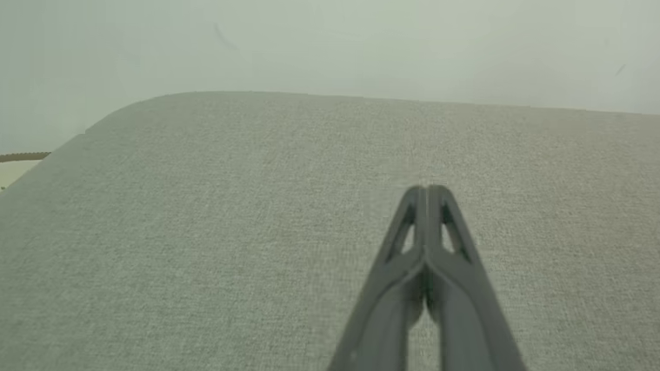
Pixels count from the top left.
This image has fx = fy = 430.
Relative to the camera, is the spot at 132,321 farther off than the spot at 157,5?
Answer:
no
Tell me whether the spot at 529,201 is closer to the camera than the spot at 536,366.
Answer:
no
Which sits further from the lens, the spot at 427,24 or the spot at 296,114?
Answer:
the spot at 427,24
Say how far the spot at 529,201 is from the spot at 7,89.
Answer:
76.5 cm
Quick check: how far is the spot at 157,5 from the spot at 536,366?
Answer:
60.9 cm
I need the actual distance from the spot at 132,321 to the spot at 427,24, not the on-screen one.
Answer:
46.7 cm
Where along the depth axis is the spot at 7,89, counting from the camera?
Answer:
70.7 cm
